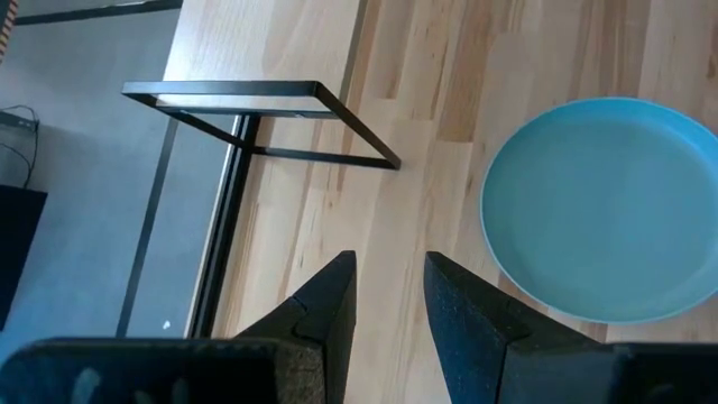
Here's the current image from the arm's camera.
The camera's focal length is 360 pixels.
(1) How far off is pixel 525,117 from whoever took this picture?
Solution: 0.349 m.
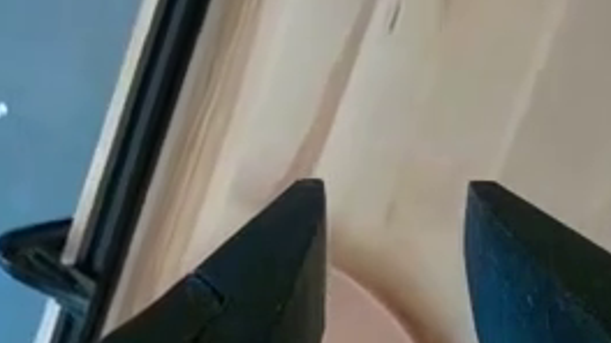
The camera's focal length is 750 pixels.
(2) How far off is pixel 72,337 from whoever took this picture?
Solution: 0.458 m.
